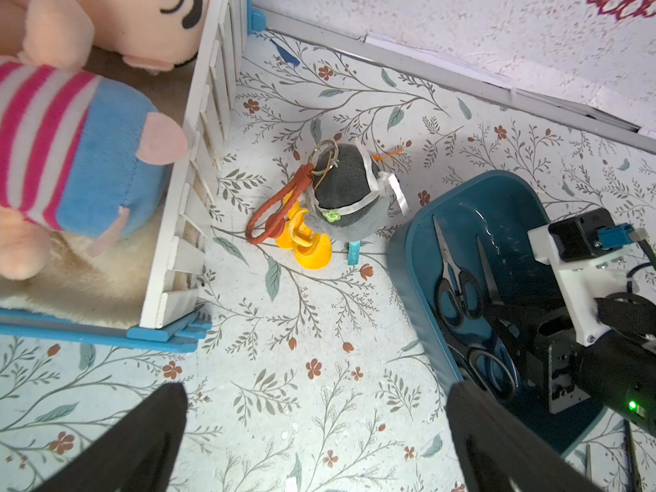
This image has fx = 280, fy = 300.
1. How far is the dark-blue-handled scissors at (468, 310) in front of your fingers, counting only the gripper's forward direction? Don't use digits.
eighteen centimetres
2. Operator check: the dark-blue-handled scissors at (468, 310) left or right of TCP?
right
